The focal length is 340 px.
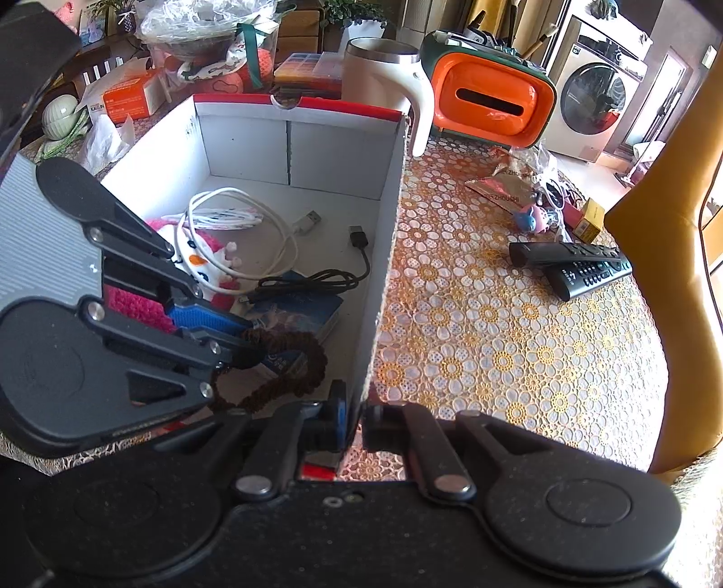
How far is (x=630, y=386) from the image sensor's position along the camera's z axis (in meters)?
0.261

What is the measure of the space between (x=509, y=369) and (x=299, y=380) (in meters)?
0.174

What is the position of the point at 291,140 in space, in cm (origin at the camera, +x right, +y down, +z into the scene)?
(-6.0, -15.8, 28.5)

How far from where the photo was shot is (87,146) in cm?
35.4

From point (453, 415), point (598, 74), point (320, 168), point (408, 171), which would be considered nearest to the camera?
point (453, 415)

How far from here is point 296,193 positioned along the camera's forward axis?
332 mm

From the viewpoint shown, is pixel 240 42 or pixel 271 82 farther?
pixel 271 82

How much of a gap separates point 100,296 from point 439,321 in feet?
0.801

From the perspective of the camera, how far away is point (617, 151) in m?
1.569

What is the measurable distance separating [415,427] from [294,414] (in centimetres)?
3.3

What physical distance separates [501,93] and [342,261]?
32.7 cm

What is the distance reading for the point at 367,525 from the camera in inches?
1.85

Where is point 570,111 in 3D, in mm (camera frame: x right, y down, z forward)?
(1139, -1047, 1287)

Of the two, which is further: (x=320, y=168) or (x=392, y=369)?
(x=320, y=168)

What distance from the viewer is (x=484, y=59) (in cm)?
31.2

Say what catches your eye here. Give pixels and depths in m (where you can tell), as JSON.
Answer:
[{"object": "cream kettle", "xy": [383, 68], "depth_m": 0.297}, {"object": "white cardboard box", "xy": [388, 226]}, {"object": "blue booklet", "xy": [302, 312], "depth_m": 0.231}, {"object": "pink plush toy", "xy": [203, 258], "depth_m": 0.208}, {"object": "white cable", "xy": [253, 217]}, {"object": "orange case", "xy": [492, 100], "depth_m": 0.365}]

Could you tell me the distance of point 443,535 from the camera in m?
0.044

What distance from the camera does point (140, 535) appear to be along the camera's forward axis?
3.6cm
